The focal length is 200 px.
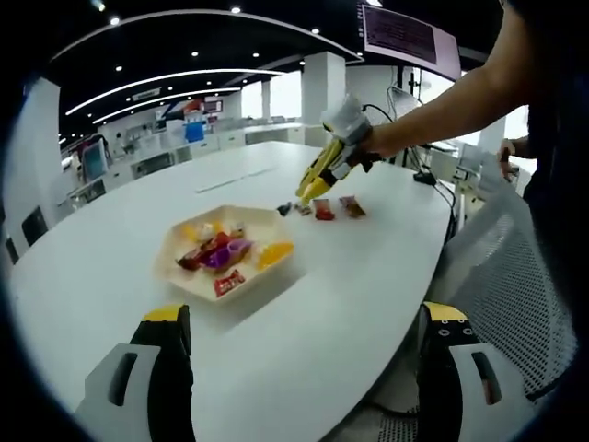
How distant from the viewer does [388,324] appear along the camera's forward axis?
0.182 meters

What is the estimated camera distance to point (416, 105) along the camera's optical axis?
83.6 centimetres

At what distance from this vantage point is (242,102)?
581.2 centimetres

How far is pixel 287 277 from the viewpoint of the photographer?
24.9 centimetres

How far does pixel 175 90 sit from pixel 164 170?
641.7 cm

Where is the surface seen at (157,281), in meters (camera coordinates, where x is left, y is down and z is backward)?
(0.216, 0.086, -0.224)

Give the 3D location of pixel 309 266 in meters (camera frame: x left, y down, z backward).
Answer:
(-0.011, 0.059, -0.267)

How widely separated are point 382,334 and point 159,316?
20.2cm

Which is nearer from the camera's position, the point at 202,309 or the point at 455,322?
the point at 455,322

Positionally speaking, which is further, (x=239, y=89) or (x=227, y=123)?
(x=239, y=89)

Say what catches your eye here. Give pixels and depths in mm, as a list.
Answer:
- tray (175, 270): 233 mm

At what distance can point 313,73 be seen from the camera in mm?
3671

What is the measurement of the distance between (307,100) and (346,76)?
5.035 ft

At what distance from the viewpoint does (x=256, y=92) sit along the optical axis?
17.844ft

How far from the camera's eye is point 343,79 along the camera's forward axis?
3774mm

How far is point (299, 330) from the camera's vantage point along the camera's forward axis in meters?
0.183

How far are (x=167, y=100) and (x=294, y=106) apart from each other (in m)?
4.518
